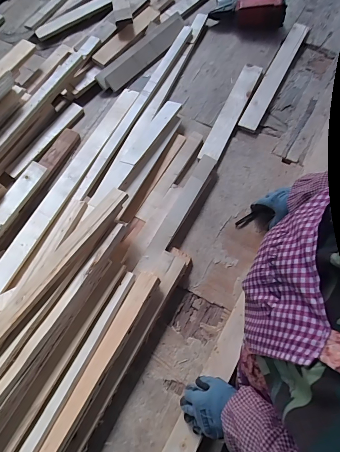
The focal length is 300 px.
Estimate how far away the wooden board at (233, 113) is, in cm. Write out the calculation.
Endpoints: (254, 65), (208, 157)
Real span ≈ 30.0 cm
Apparent span = √((254 - 208)² + (157 - 65)²) = 103 px
Depth = focal length · real span / apparent span = 300 · 30.0 / 103 = 87.4 cm
